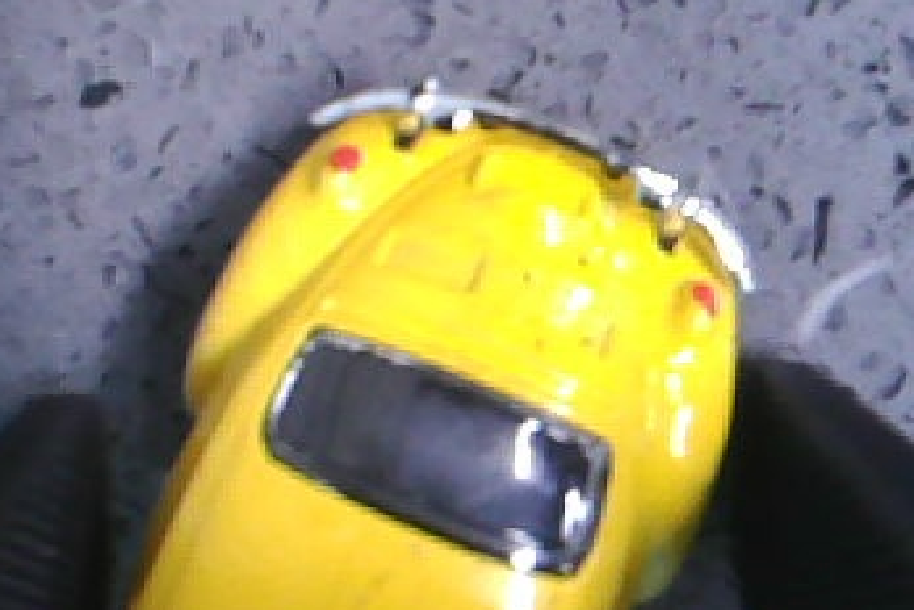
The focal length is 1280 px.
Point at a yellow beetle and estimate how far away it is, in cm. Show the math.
Position in the image: (460, 387)
Opposite edges: (191, 431), (671, 577)
Size in pixels = sqrt((671 - 191)^2 + (577 - 431)^2) = 502 px
True size: about 4.2 cm
Distance = focal length * true size / size in pixels = 1280 * 4.2 / 502 = 10.7 cm
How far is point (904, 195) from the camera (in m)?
0.121
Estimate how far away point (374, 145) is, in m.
0.111
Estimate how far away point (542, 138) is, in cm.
11.6
